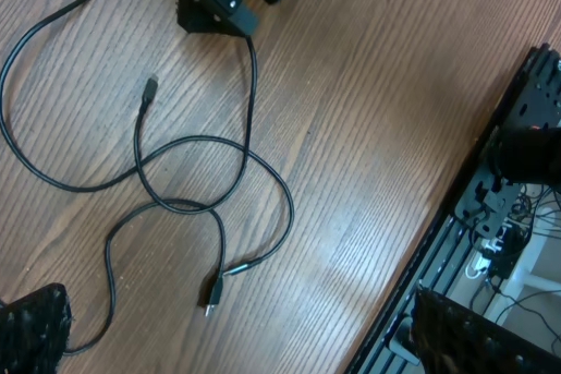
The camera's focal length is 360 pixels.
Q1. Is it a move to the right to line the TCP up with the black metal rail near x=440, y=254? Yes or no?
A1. Yes

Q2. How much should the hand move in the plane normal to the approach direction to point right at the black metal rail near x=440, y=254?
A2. Move the gripper 23.5 cm right and 19.7 cm down.

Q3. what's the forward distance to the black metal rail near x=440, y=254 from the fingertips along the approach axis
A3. It's 27.3 cm.

